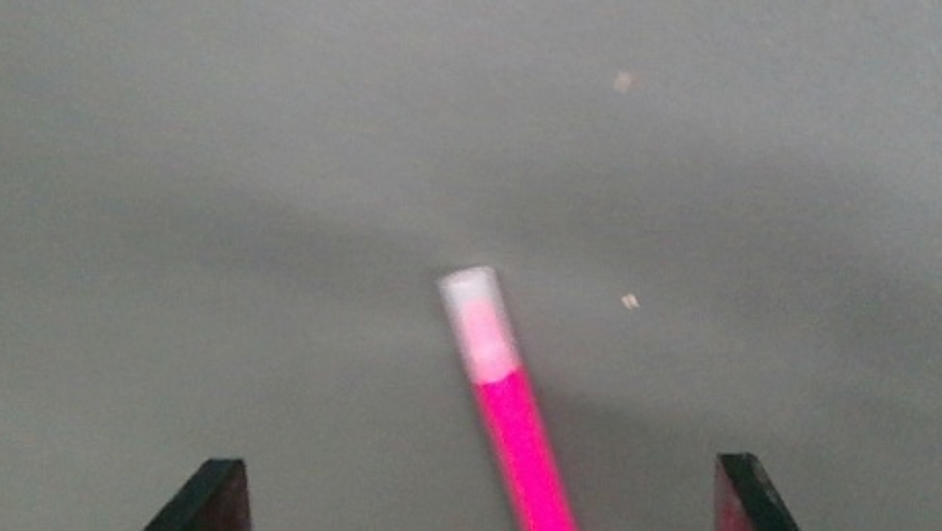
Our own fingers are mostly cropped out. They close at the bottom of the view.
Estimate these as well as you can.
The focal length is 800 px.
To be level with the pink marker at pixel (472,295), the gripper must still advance 0.100 metres.
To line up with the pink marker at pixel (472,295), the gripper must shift left.
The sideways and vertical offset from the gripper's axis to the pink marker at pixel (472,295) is 0.010 metres left and 0.024 metres up.
